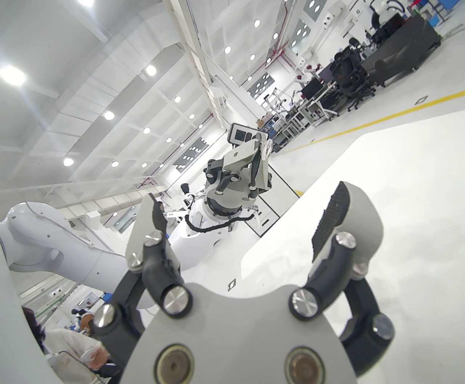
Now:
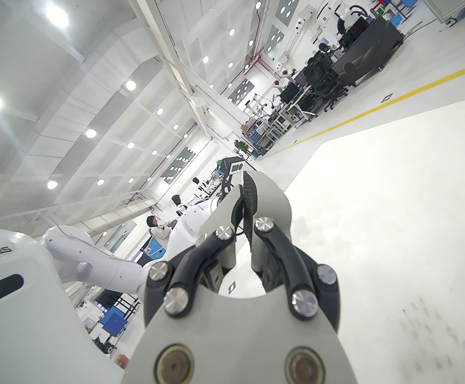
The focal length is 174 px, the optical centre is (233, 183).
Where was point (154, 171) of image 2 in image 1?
[167, 158]
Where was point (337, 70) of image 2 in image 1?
[366, 67]
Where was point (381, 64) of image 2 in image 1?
[416, 65]
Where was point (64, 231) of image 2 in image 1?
[33, 208]
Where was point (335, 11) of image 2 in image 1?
[371, 4]
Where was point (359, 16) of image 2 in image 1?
[396, 11]
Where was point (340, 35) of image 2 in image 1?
[373, 30]
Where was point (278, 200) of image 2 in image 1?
moved
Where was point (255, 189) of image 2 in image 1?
moved
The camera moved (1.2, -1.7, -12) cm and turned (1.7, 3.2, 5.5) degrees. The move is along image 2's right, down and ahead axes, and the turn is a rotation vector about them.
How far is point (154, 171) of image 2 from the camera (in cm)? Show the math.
Match in image 1: (167, 158)
Lens distortion: small
With the camera's turn undone = (167, 158) rotated by (-1.7, -3.2, -5.5) degrees = (154, 170)
Disparity in y = 170 - 171 = -1 px, too small to triangulate
Depth by eye: about 644.0 cm
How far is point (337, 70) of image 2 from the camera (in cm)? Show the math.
Match in image 1: (366, 67)
Lens distortion: too large to triangulate
Depth by eye: about 334.3 cm
